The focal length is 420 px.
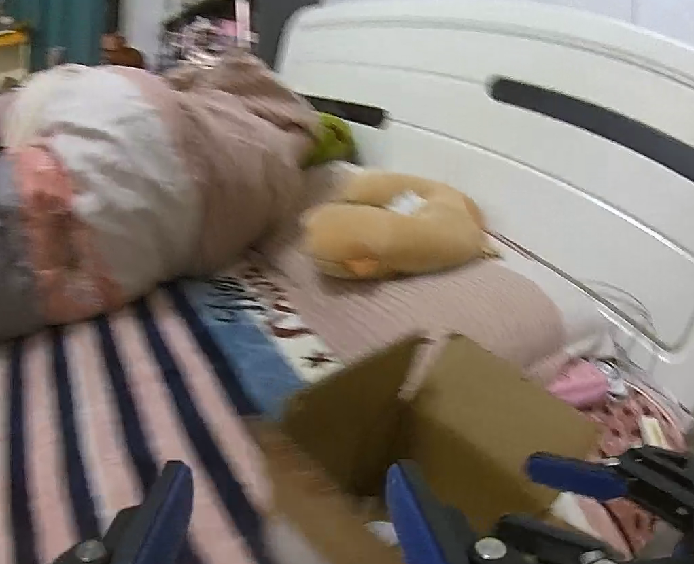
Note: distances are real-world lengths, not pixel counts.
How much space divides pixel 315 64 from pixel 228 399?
113.9 centimetres

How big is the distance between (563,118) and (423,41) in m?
0.408

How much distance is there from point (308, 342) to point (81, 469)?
33.2 cm

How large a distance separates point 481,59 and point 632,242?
47.7 cm

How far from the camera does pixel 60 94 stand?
1.661 feet

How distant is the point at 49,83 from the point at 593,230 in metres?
2.061

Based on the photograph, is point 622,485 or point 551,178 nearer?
point 622,485

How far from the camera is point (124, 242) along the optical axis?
49.7 centimetres

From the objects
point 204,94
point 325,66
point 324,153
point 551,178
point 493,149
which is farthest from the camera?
point 325,66

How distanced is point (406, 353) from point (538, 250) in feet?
1.825

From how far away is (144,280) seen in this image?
1.852 ft

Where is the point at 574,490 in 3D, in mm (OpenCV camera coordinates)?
(127, 103, 180)

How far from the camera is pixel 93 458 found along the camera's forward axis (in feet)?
1.079

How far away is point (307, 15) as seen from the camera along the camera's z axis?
3.993 feet

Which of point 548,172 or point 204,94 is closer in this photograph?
point 204,94

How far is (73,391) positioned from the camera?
406 millimetres

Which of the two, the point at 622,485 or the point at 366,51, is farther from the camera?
the point at 366,51

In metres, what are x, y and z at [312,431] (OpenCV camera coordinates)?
(-0.020, 0.092, 0.245)

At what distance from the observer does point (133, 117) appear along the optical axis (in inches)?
18.39

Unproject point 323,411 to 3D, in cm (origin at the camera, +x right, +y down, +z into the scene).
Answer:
(-1.3, 7.8, 24.4)

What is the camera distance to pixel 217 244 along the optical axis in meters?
0.640

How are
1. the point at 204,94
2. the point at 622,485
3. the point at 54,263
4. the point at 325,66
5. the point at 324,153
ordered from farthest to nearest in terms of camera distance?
the point at 325,66 > the point at 324,153 > the point at 204,94 > the point at 54,263 > the point at 622,485

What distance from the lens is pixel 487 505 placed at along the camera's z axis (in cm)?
27.8
